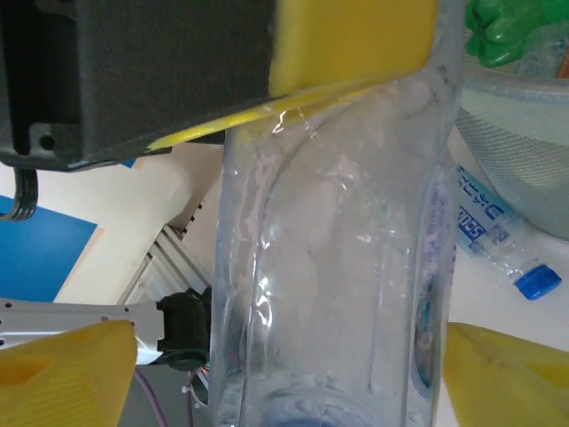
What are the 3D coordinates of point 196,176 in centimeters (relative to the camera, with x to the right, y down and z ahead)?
(-18.4, -7.8, 74.2)

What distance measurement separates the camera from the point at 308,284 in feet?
0.265

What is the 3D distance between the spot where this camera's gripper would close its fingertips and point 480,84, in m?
0.126

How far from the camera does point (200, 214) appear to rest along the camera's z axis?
684 mm

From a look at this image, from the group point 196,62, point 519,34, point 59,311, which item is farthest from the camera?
point 59,311

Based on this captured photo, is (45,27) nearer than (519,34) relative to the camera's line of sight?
Yes

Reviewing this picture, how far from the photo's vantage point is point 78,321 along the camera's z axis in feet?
1.167

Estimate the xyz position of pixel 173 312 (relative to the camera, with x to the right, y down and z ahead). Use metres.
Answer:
(-0.132, 0.120, 0.422)

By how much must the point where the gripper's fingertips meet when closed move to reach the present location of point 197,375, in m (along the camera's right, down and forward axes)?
(-0.135, 0.221, 0.452)

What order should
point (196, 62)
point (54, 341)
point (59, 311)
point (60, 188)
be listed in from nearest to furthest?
1. point (196, 62)
2. point (54, 341)
3. point (59, 311)
4. point (60, 188)

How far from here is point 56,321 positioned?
0.342 metres

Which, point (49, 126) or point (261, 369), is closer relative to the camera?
point (49, 126)

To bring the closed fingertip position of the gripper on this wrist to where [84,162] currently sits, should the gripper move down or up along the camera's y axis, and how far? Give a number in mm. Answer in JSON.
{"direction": "up", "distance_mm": 43}

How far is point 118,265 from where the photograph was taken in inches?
28.28

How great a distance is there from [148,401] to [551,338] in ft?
1.890

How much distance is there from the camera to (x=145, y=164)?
0.658 m

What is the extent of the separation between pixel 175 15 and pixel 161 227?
2.417 feet

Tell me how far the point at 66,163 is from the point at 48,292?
0.725m

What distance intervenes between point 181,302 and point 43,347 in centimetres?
37.8

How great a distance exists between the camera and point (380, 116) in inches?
3.19

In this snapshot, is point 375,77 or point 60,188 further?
point 60,188

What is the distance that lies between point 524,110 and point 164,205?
0.679 meters

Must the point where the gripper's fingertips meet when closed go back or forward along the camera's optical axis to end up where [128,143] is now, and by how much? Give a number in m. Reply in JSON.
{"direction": "back", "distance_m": 0.036}

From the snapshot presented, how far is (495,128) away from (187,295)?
15.18 inches

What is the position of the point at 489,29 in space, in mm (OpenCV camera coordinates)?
(157, -139, 263)

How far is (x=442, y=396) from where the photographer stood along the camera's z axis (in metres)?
0.352

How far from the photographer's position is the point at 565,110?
0.415 ft
